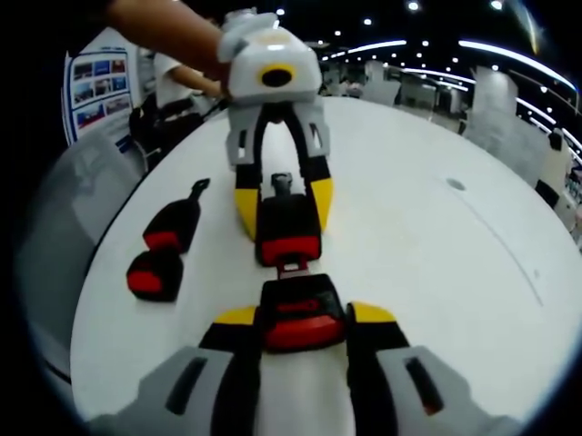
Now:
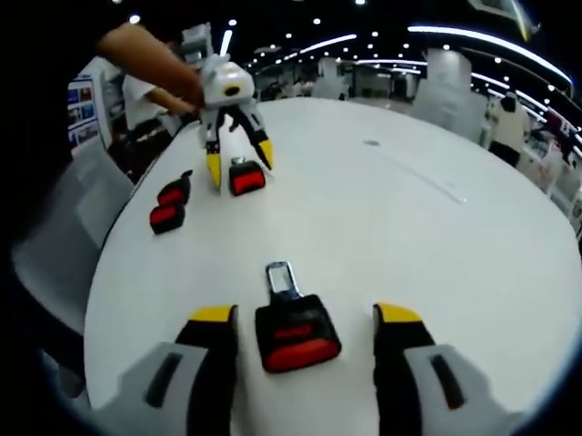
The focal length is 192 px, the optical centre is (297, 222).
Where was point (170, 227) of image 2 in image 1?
[158, 298]
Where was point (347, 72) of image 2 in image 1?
[394, 78]
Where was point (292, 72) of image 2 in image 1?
[338, 70]
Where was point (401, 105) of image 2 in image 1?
[444, 120]
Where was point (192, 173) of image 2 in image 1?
[209, 184]
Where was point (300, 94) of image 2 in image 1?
[345, 94]
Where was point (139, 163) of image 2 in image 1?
[164, 145]
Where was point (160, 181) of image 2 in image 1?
[167, 185]
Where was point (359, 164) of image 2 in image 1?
[451, 224]
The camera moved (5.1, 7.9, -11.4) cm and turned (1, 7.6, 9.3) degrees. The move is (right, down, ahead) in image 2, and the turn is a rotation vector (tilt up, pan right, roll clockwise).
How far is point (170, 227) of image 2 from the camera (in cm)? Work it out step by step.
In image 1: (158, 298)
Lens distortion: too large to triangulate
Estimated depth ≈ 21.9 cm
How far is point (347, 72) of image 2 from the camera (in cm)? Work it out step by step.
In image 1: (394, 78)
Lens distortion: too large to triangulate
Estimated depth ≈ 419.1 cm
